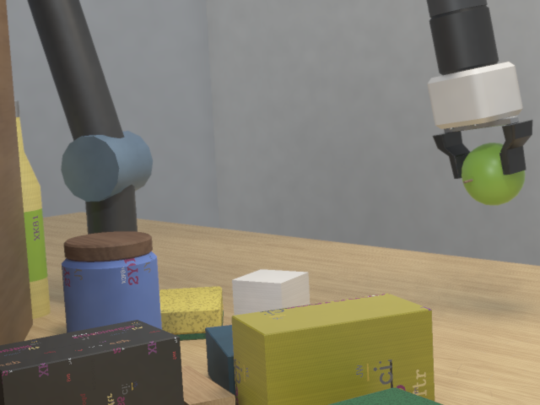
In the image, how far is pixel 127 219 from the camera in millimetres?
1143

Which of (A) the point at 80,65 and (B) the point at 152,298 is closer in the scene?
(B) the point at 152,298

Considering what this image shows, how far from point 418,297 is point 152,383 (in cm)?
49.8

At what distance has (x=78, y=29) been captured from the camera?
1.131 metres

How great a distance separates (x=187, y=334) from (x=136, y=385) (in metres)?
0.315

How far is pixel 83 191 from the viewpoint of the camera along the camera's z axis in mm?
1124

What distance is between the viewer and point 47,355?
641 mm

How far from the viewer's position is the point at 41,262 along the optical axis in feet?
3.622

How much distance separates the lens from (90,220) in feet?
3.752

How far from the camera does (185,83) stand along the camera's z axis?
4.376 m

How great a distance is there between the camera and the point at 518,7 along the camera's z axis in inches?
120.07

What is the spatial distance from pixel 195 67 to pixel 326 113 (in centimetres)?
81.4

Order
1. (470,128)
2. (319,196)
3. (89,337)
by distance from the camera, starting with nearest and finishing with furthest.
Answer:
(89,337)
(470,128)
(319,196)

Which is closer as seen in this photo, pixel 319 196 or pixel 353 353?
pixel 353 353

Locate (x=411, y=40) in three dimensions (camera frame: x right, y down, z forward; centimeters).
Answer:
(47.0, -54.0, 342.9)

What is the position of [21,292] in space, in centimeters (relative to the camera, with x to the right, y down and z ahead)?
(-24.3, 8.8, 100.9)

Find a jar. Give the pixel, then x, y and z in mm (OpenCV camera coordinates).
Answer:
(110, 280), at (-138, 67, 886)

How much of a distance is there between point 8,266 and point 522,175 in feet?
1.608
